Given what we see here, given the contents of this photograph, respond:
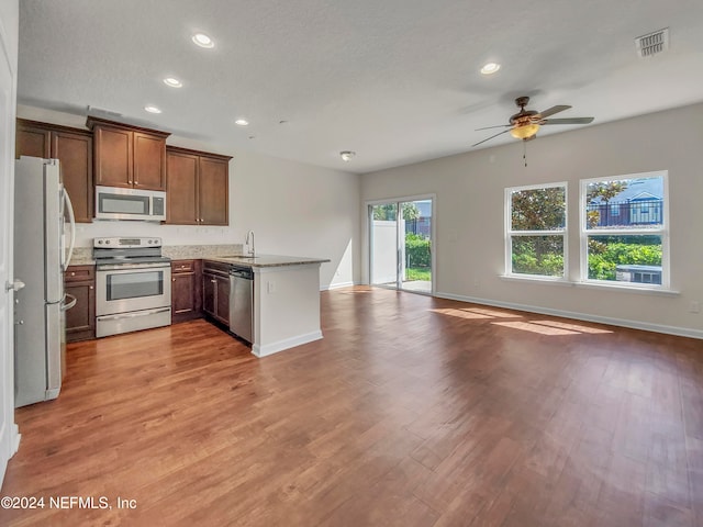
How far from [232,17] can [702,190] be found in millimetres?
5391

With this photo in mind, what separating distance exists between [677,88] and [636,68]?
918 mm

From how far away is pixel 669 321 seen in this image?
4160 mm

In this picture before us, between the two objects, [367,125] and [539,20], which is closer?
[539,20]

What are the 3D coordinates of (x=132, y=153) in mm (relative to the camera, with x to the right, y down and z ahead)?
(-2874, -1448, 4227)

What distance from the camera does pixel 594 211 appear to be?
4746mm

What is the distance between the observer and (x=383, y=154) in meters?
6.16

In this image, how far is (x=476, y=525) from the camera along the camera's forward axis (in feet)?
4.59

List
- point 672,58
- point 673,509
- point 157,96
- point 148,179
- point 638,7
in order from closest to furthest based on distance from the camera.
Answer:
1. point 673,509
2. point 638,7
3. point 672,58
4. point 157,96
5. point 148,179

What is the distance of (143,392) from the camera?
262 centimetres

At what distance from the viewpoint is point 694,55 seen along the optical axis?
9.28 ft

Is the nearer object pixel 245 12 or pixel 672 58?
pixel 245 12

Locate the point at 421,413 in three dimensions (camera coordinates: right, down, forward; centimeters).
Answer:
(50, 107, 231)

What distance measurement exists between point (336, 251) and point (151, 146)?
4.26m

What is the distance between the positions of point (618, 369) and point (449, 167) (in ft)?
14.5

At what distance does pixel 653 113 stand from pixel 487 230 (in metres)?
2.58

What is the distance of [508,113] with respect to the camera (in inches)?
162

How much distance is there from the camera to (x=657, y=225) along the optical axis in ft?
13.9

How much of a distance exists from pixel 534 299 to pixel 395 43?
14.7ft

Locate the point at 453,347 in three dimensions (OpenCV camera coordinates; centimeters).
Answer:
(115, 95, 366)

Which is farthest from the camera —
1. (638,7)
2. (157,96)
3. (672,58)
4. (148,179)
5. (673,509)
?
(148,179)

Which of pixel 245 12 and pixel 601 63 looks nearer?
pixel 245 12

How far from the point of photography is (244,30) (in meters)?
2.44
